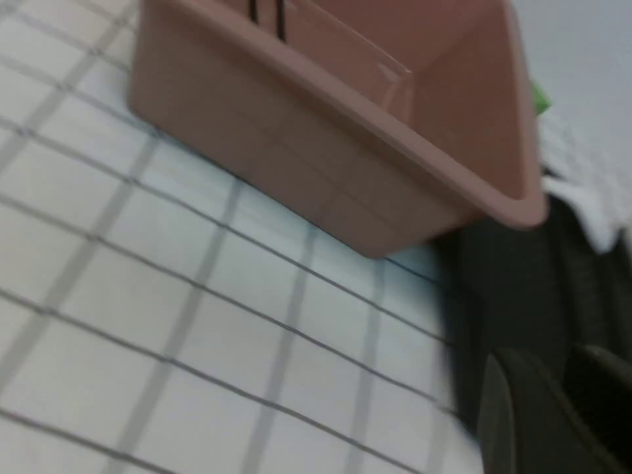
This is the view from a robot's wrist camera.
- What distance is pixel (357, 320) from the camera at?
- Maybe 296 mm.
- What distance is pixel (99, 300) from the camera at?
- Maybe 219 mm.
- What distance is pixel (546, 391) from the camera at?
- Maybe 98 mm.
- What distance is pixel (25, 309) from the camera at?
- Maybe 201 mm.
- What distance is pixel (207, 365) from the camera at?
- Maybe 230 mm.
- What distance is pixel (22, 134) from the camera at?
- Maybe 247 mm.
